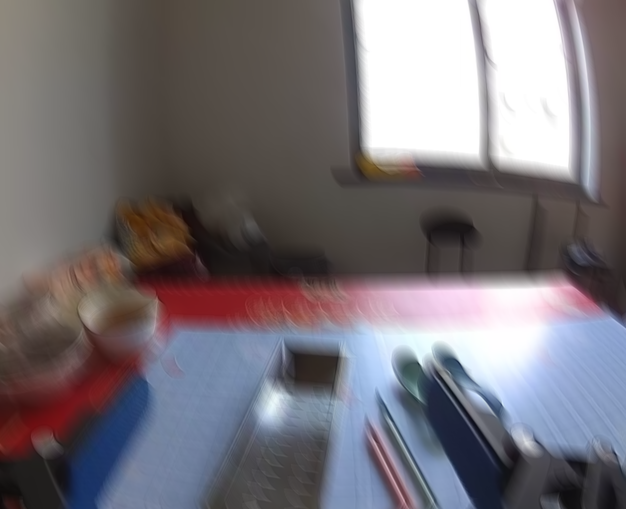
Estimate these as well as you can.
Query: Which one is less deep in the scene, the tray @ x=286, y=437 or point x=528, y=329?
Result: tray @ x=286, y=437
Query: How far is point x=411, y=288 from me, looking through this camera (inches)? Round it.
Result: 29
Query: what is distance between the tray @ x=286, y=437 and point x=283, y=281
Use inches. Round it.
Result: 38
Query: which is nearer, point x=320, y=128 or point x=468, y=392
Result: point x=468, y=392
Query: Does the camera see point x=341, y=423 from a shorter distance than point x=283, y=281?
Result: yes
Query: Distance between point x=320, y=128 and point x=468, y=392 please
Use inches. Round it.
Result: 48
